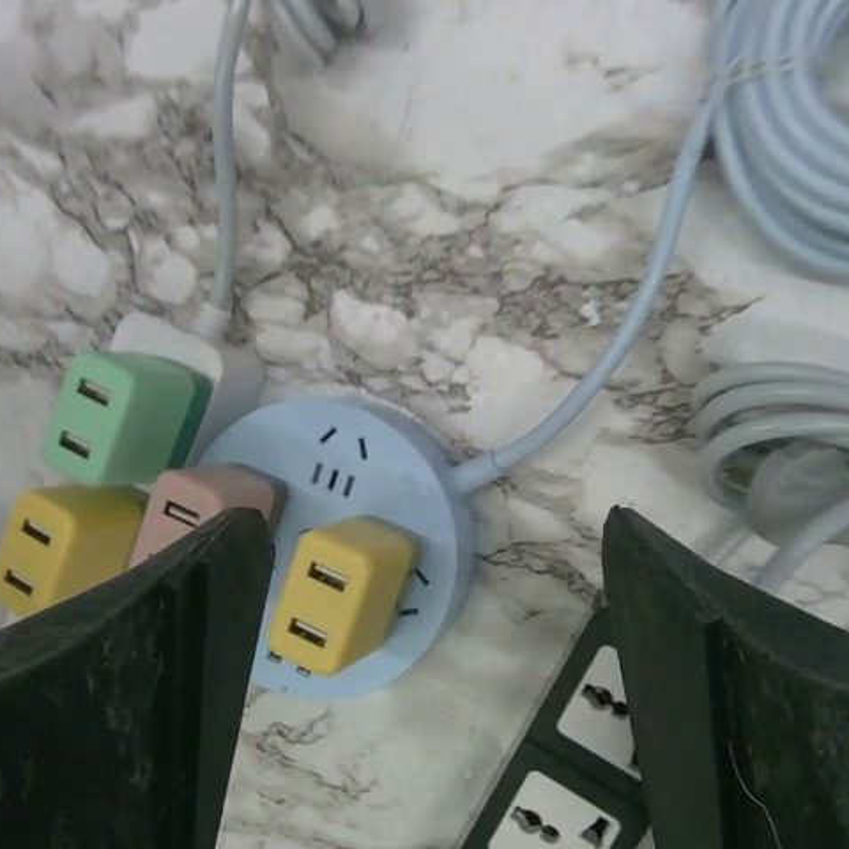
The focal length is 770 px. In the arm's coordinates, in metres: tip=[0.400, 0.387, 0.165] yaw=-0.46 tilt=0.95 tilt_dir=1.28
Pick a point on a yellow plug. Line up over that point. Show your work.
Yellow plug: at (352, 556)
Going straight down, the gripper lands at: (532, 501)
Gap right in the image ~ -0.042 m
Gap up in the image ~ -0.013 m
Image right, in the arm's axes = (cos(yaw), sin(yaw)) = (cos(-0.46), sin(-0.46)) = (0.896, -0.444)
Image up, in the arm's axes = (-sin(yaw), cos(yaw)) = (0.444, 0.896)
Move = gap right * image right + gap up * image up = -0.042 * (0.896, -0.444) + (-0.013) * (0.444, 0.896) = (-0.043, 0.007) m
Target = tip + move = (0.400, 0.387) + (-0.043, 0.007) = (0.357, 0.394) m
Distance to move = sqrt((-0.043)**2 + 0.007**2) = 0.044 m
Lined up to begin with (within 0.02 m)? 0.044 >= 0.02, so no
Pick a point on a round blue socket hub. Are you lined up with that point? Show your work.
Round blue socket hub: at (358, 464)
Going straight down, the gripper lands at: (532, 501)
Gap right in the image ~ -0.057 m
Gap up in the image ~ 0.014 m
Image right, in the arm's axes = (cos(yaw), sin(yaw)) = (cos(-0.46), sin(-0.46)) = (0.896, -0.444)
Image up, in the arm's axes = (-sin(yaw), cos(yaw)) = (0.444, 0.896)
Move = gap right * image right + gap up * image up = -0.057 * (0.896, -0.444) + 0.014 * (0.444, 0.896) = (-0.045, 0.038) m
Target = tip + move = (0.400, 0.387) + (-0.045, 0.038) = (0.355, 0.425) m
Distance to move = sqrt((-0.045)**2 + 0.038**2) = 0.059 m
Lined up (within 0.02 m)? 0.059 >= 0.02, so no
